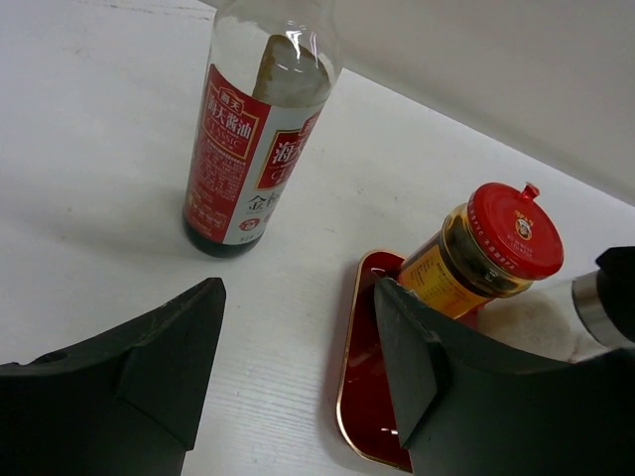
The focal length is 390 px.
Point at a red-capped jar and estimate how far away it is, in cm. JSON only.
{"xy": [497, 245], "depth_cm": 21.0}
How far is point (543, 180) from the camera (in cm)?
54.1
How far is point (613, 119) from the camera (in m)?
0.535
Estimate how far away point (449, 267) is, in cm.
23.8
